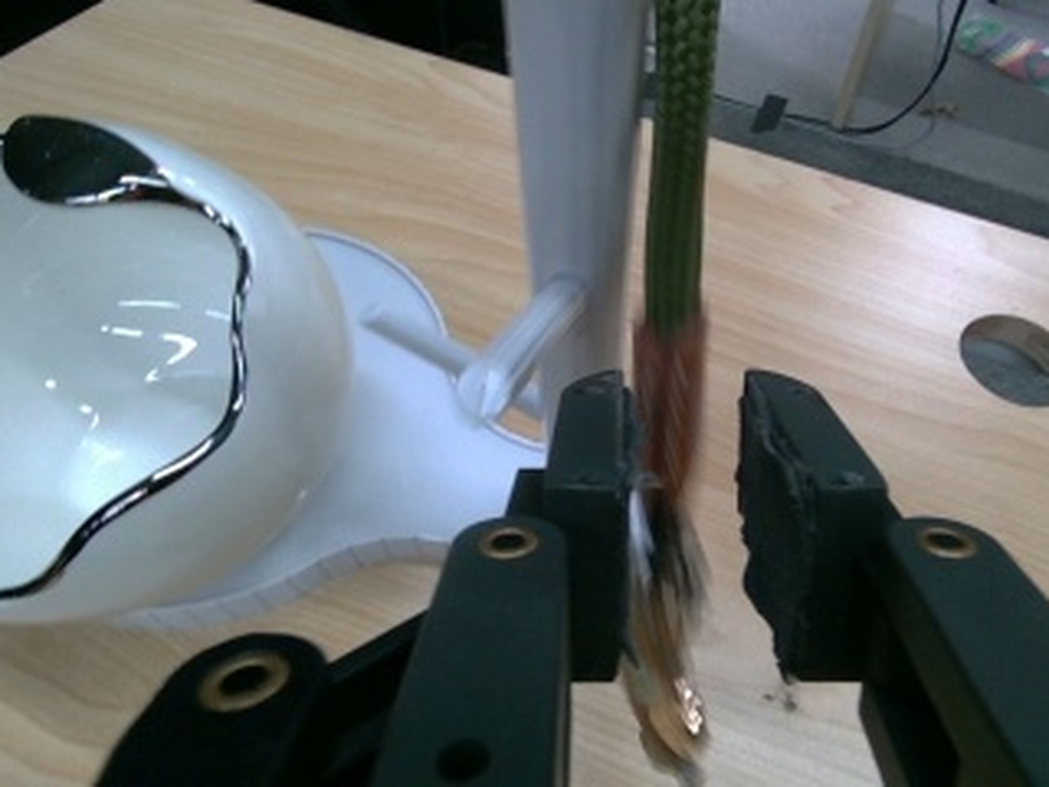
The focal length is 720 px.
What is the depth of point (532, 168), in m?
0.12
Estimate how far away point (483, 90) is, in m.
0.40
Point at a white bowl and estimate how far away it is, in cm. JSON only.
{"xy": [145, 336], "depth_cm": 23.5}
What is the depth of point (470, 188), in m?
0.35
